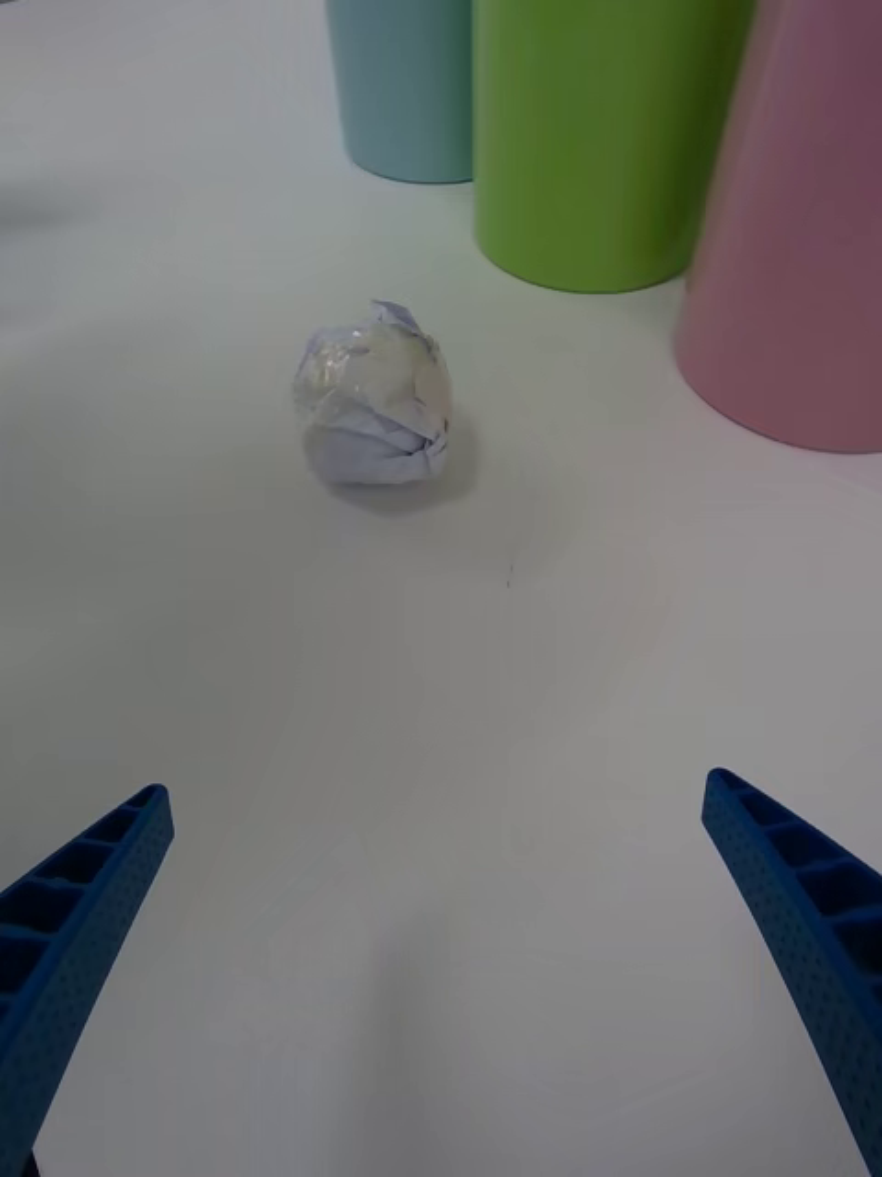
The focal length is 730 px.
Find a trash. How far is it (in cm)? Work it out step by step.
Position in the image: (373, 418)
Opposite edges: (359, 323), (388, 486)
Size in pixels = √((388 - 359)² + (486 - 323)²) = 166 px
True size ≈ 7.1 cm
Distance from the camera = focal length · true size / size in pixels = 730 · 7.1 / 166 = 31.2 cm
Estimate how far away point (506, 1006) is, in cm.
22.4
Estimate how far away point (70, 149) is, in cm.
56.8
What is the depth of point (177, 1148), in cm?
20.5
